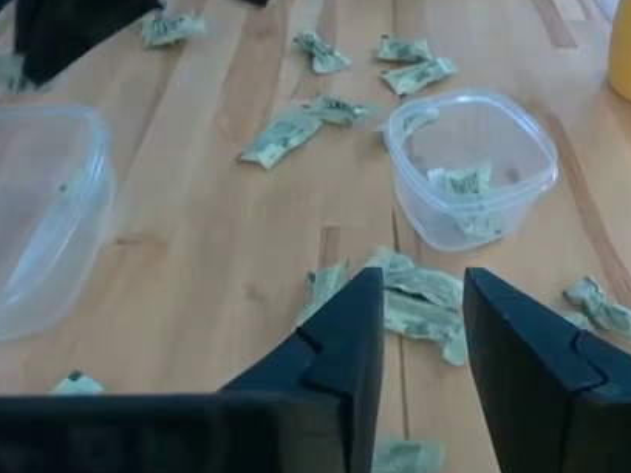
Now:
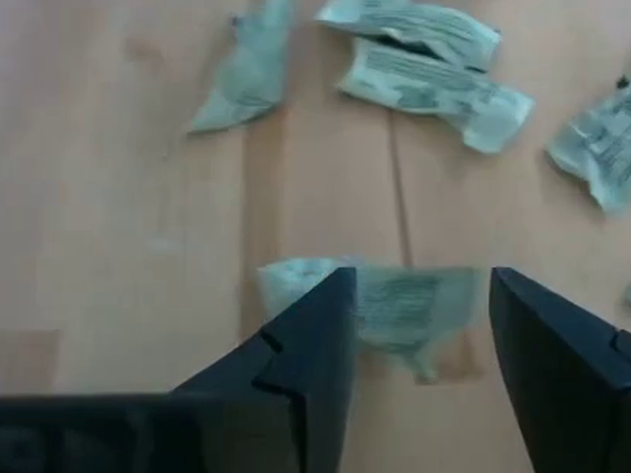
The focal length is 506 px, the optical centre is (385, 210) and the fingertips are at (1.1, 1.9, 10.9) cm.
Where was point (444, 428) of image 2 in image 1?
out of view
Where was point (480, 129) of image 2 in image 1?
[453, 348]
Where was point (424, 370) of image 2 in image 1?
out of view
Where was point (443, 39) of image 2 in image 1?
[433, 291]
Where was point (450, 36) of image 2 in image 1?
[437, 290]
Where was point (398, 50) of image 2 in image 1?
[406, 297]
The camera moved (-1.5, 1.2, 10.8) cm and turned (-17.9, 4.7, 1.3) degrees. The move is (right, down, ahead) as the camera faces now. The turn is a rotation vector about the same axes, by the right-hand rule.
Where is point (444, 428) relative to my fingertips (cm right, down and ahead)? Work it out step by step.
In image 1: out of view, so can't triangulate
Depth ~ 12.2 cm
Right of the camera = (x - centre x) * depth / focal length = (444 - 385) * 12.2 / 506 = 1.4 cm
Down from the camera = (y - centre y) * depth / focal length = (428 - 210) * 12.2 / 506 = 5.3 cm
Offset = (right, down, depth) - fingertips = (1.4, 5.3, 12.2) - (1.1, 1.9, 10.9) = (0.3, 3.4, 1.3) cm
Is that point where the fingertips would close? no
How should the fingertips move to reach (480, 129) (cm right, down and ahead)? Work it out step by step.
In image 1: (453, 348)
Lens distortion: small
With the camera's turn undone = (453, 348) rotated by (17.9, -4.7, -1.3) degrees = (410, 185)
Shift in x = 410 - 480 = -70 px
Pixels from centre = 410 - 385 = 25 px
Depth = (focal length * move right - pixels from centre * move ahead) / shift = (506 * (-1.5) - 25 * 10.8) / (-70) = (-759 - 270) / (-70) = -1029 / (-70) = 14.7 cm
Right of the camera = (x - centre x) * depth / focal length = (480 - 385) * 14.7 / 506 = 2.8 cm
Down from the camera = (y - centre y) * depth / focal length = (129 - 210) * 14.7 / 506 = -2.4 cm
Offset = (right, down, depth) - fingertips = (2.8, -2.4, 14.7) - (1.1, 1.9, 10.9) = (1.7, -4.3, 3.8) cm
Is that point where the fingertips would close? no
